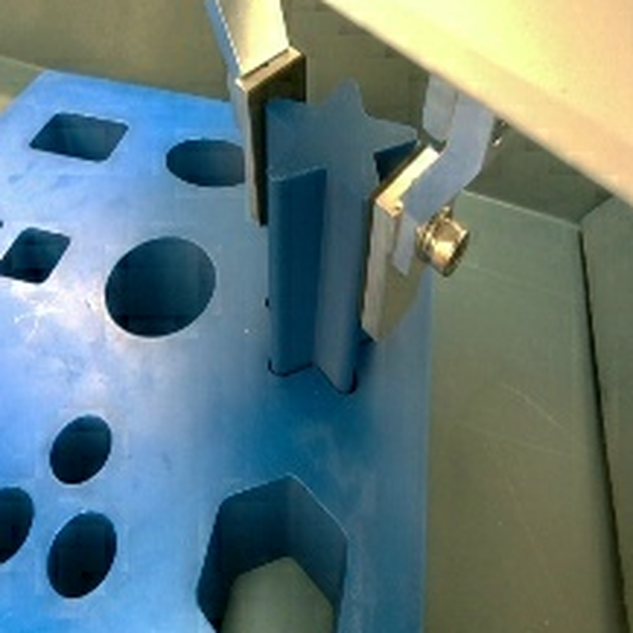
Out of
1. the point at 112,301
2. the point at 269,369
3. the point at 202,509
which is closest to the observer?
the point at 202,509

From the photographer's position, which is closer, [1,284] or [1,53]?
[1,284]

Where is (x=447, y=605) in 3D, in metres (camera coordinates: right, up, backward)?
(0.049, -0.081, -0.167)

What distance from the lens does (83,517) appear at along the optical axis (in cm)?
12.0

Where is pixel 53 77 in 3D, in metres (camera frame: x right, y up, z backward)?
(-0.144, 0.098, -0.247)

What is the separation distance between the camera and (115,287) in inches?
6.87

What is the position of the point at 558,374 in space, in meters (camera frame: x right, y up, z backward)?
(0.121, -0.022, -0.229)

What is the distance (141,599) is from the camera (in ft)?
0.36

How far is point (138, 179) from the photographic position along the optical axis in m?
0.20

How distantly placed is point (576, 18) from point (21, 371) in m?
0.16

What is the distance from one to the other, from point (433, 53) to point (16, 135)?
21.5cm

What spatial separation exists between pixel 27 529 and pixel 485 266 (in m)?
0.24

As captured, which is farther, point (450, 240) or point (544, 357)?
point (544, 357)

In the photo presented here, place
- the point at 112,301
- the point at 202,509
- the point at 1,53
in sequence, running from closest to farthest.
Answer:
the point at 202,509
the point at 112,301
the point at 1,53

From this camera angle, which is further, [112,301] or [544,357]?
[544,357]

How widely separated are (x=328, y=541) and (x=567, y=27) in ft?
0.36

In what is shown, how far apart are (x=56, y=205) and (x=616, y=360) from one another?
260 millimetres

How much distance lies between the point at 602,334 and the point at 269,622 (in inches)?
7.73

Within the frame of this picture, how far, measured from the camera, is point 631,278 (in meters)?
0.24

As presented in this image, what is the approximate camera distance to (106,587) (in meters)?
0.11

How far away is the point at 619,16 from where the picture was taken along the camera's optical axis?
0.06m

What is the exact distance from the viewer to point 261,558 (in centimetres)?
15.4

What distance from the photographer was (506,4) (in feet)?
0.23
